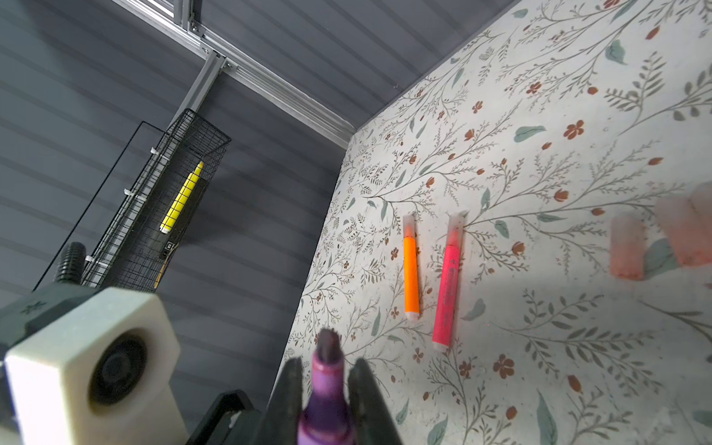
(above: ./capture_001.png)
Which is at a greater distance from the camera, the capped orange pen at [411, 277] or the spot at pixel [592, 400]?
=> the capped orange pen at [411, 277]
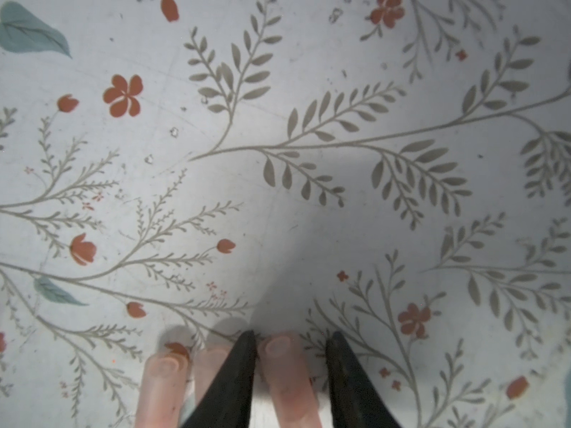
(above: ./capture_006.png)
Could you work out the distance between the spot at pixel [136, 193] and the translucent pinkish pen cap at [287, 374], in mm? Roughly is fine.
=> 88 millimeters
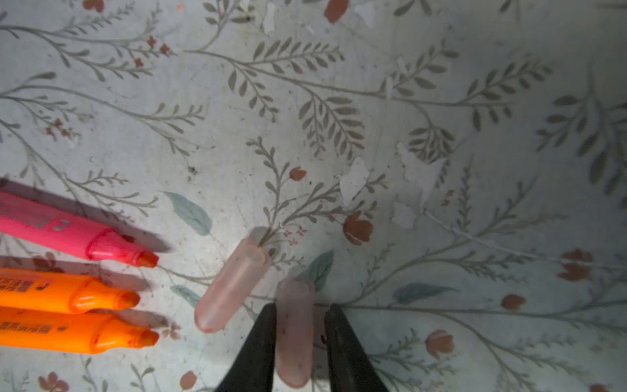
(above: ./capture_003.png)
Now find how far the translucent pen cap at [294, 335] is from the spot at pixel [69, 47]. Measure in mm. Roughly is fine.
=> 153 millimeters
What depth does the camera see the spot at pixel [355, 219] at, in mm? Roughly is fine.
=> 90 millimeters
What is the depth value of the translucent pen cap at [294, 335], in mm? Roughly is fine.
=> 92 millimeters
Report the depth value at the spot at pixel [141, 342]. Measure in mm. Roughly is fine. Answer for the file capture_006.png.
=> 100 millimeters
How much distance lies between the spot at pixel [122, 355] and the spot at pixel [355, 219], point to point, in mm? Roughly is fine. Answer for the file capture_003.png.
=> 134 millimeters
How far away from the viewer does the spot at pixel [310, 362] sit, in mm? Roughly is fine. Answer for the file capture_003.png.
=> 96 millimeters
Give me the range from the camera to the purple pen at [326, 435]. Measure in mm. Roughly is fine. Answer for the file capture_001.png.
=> 67 millimeters
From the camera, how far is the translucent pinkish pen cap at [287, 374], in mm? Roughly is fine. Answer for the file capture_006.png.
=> 90 millimeters
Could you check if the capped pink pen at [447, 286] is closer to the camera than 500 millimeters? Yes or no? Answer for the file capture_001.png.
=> yes
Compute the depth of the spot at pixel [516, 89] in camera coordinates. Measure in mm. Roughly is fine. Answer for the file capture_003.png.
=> 78 millimeters
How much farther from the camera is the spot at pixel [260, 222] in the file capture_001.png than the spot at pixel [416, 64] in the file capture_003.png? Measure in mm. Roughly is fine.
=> 592 millimeters
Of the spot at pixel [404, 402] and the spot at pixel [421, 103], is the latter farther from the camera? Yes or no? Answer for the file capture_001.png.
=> yes
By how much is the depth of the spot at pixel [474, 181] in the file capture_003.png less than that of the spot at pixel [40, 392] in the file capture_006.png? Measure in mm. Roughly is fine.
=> 21 millimeters
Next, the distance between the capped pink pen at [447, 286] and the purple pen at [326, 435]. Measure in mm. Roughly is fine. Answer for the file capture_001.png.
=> 269 millimeters
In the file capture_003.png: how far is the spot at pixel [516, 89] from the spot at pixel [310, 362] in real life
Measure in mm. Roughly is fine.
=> 128 millimeters
